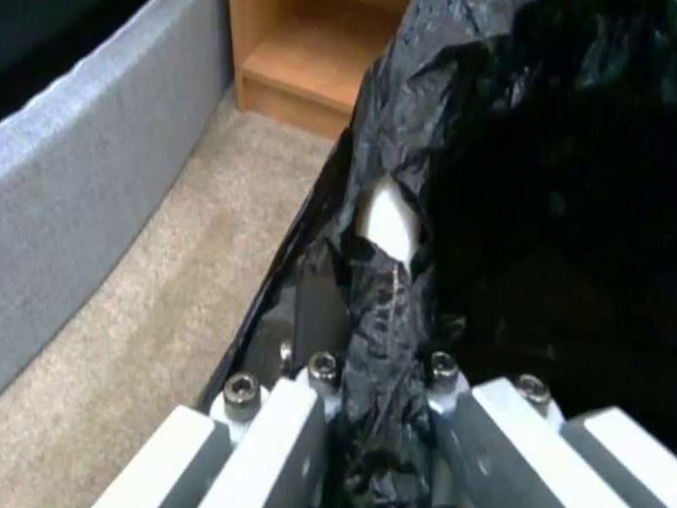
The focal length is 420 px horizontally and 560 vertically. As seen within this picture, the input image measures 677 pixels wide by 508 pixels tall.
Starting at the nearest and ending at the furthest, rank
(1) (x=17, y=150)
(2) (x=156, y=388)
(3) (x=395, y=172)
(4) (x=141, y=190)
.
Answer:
(3) (x=395, y=172), (1) (x=17, y=150), (2) (x=156, y=388), (4) (x=141, y=190)

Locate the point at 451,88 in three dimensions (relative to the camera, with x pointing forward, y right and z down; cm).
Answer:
(12.3, 3.3, -3.6)

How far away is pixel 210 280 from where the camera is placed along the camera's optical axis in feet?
1.799

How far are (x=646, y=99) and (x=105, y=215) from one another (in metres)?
0.530

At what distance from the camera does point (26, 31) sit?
417 mm

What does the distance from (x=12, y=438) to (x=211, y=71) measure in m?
0.486

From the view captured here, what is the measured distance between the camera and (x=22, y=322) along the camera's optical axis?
428 mm

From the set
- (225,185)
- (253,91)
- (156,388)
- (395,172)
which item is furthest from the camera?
(253,91)

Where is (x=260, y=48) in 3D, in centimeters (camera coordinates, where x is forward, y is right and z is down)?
(74.6, -14.1, -27.7)

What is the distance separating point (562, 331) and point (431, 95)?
16.1cm

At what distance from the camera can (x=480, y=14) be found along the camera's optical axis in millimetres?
128

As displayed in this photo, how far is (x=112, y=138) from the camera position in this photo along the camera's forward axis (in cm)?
48.6

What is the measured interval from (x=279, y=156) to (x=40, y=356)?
0.404m

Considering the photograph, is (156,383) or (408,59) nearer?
(408,59)

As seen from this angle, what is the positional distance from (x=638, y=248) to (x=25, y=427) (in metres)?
0.535

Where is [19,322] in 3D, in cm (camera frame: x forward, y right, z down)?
(42.4, -34.3, 5.5)

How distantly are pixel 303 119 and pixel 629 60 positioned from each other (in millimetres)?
595

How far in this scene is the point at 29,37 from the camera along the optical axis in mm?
420

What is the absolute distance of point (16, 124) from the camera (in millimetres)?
405

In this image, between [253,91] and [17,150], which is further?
[253,91]

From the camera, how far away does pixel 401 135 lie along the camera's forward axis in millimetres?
118

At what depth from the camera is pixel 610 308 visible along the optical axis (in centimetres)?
22.4

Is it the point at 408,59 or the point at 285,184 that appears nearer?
the point at 408,59
